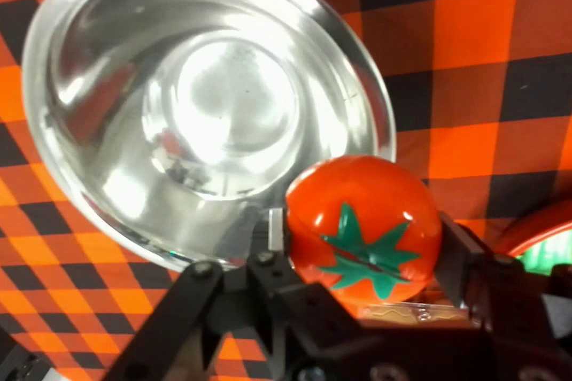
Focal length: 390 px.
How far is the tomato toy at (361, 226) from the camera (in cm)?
14.6
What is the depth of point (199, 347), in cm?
9.5
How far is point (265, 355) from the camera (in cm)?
11.9
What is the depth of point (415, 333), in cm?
9.5
